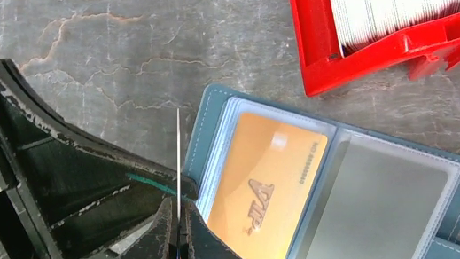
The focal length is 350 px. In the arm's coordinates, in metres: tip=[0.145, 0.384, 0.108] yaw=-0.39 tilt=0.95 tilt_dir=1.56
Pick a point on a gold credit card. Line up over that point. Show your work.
Gold credit card: at (270, 168)
Spot straight below the gripper: (224, 195)
Offset right in the image ≈ 0.024 m
Offset up in the image ≈ 0.015 m
Image right, in the arm's axes = (cos(yaw), sin(yaw)) = (cos(-0.39), sin(-0.39)) = (0.925, -0.380)
Image up, in the arm's axes = (-sin(yaw), cos(yaw)) = (0.380, 0.925)
Move = offset right × image right + offset up × image up = 0.024 × (0.925, -0.380) + 0.015 × (0.380, 0.925) = (0.028, 0.005) m
New position = tip + move = (0.145, 0.384) + (0.028, 0.005) = (0.173, 0.389) m
Distance to move = √(0.028² + 0.005²) = 0.028 m
Lined up before the move (within 0.02 m)? 0.028 ≥ 0.02, so no
